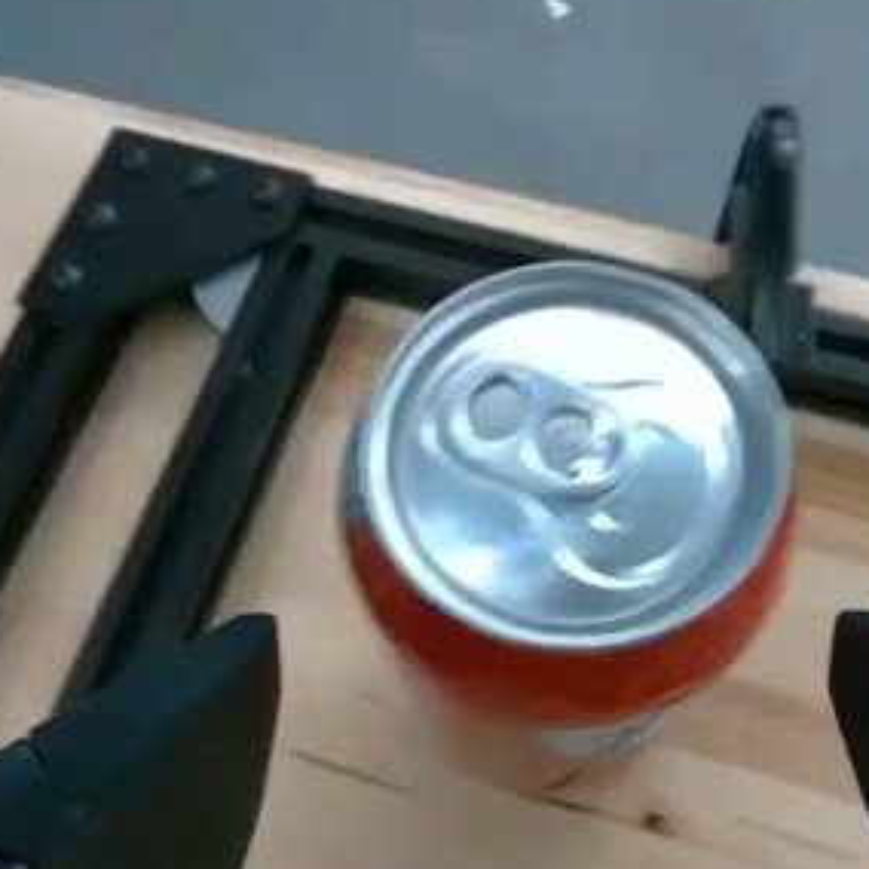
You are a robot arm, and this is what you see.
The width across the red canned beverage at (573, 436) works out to 5.9 cm.
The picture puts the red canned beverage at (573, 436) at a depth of 13.0 cm.
